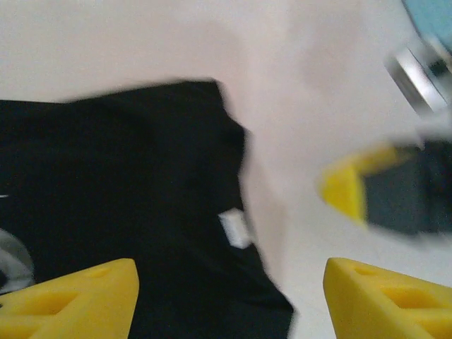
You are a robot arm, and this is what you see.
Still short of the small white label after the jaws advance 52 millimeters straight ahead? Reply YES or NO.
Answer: YES.
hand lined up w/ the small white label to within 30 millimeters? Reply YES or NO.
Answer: NO.
